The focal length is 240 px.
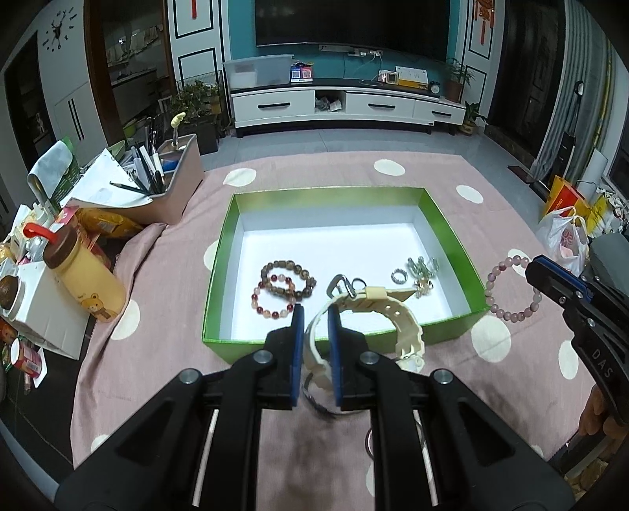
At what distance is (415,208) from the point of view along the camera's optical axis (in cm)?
34.6

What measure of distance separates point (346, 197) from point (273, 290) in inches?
6.19

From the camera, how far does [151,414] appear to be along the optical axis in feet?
0.146

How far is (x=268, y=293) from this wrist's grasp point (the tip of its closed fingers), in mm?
165

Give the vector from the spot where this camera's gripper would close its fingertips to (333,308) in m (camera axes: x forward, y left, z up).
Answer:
(-0.016, -0.009, 0.006)

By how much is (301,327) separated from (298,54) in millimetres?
2091

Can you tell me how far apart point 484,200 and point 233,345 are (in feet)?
1.793

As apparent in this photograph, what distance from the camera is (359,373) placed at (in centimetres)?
7.4

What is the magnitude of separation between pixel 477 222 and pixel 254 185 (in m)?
0.433

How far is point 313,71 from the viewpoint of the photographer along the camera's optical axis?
1594mm

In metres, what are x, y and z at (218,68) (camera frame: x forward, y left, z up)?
(1.402, 0.756, 1.430)

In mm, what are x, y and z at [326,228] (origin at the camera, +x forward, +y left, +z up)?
(360, -19, 31)

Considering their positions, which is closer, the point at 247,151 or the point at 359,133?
the point at 247,151

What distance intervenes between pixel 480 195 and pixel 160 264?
0.643 m

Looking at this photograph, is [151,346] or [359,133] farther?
[359,133]

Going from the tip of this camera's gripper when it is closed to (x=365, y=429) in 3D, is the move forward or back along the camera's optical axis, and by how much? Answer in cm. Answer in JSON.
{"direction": "forward", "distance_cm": 5.2}

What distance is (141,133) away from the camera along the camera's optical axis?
2.139 meters

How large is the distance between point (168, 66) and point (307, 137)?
1374 millimetres

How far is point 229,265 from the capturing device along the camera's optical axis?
10.79 inches

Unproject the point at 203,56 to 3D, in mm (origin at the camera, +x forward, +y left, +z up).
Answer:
(1289, 865, 1504)

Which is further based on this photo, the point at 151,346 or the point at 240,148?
the point at 240,148

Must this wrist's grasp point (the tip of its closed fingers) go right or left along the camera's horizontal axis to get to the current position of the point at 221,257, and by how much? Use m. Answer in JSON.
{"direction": "left", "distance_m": 0.099}

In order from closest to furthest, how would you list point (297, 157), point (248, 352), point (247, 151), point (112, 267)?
1. point (248, 352)
2. point (112, 267)
3. point (297, 157)
4. point (247, 151)

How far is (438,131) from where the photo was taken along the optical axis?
1.943 meters

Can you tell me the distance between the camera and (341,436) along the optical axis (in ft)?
0.585

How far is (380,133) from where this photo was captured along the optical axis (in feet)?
5.707

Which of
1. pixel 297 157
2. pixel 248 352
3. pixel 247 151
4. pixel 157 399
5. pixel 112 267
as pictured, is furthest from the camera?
pixel 247 151
